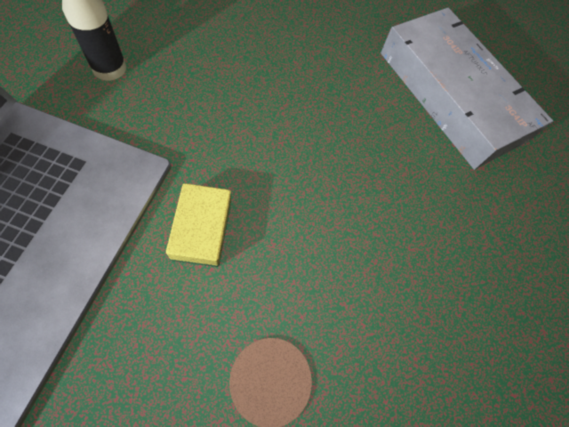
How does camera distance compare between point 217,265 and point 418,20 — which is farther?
point 418,20

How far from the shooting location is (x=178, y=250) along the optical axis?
1.484 ft

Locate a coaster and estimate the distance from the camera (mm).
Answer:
(270, 382), 432 mm

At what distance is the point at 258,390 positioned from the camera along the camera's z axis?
427mm

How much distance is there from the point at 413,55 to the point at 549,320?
426mm

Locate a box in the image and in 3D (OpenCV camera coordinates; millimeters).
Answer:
(463, 86), at (271, -192, 574)

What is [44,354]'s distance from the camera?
412 millimetres

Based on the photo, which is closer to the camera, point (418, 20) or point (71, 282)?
point (71, 282)

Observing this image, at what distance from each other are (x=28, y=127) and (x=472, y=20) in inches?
30.52

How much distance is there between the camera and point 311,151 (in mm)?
565

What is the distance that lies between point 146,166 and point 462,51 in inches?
20.38

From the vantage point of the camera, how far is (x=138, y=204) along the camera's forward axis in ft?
1.61

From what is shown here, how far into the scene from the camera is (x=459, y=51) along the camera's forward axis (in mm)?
604

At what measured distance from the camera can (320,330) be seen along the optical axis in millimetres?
464

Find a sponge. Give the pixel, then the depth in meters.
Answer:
(199, 225), 0.468 meters

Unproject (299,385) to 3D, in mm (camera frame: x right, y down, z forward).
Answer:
(17, 196, 434)

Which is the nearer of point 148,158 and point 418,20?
point 148,158

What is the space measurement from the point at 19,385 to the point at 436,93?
0.66 meters

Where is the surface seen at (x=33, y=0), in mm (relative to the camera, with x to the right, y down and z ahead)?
(-413, -350, 624)

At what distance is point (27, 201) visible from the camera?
0.48 meters
